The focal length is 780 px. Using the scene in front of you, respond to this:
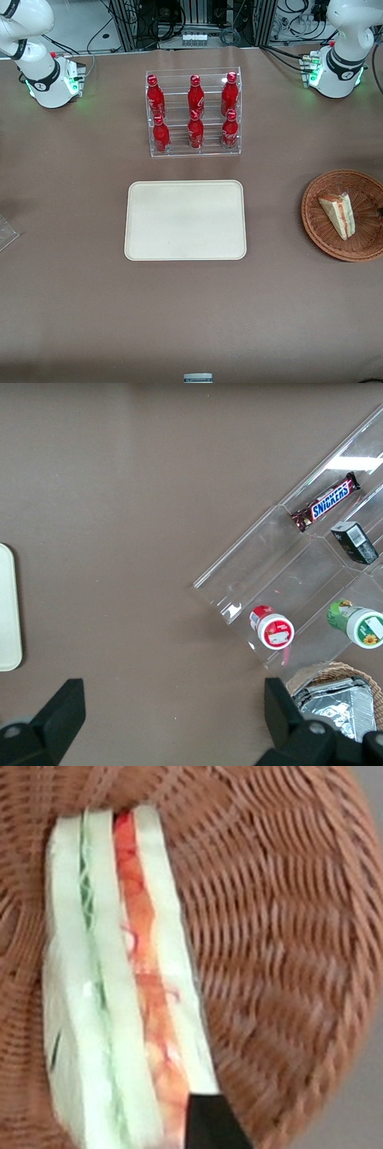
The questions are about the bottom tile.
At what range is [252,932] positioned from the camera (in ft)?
1.249

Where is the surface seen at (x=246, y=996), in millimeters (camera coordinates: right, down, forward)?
(25, 18, 394)

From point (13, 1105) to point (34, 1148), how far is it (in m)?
0.023

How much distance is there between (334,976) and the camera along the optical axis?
362 mm

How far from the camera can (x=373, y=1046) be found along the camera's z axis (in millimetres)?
437

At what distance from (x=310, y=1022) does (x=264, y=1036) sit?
2.6 centimetres

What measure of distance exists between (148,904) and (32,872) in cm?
6.5

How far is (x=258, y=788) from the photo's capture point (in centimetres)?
33.9

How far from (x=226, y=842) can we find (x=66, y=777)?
0.262 feet

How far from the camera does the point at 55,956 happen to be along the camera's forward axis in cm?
31.5

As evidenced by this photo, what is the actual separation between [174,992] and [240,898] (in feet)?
0.283

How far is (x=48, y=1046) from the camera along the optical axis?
33.7cm

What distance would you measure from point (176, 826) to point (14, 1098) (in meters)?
0.161

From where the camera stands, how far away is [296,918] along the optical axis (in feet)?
1.213

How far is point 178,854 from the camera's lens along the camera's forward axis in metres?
0.359

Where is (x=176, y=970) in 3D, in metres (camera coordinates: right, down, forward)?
(-0.007, 0.005, 0.306)

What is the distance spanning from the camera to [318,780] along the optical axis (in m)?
0.310

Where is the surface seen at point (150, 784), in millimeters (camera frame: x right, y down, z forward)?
(-18, -76, 343)
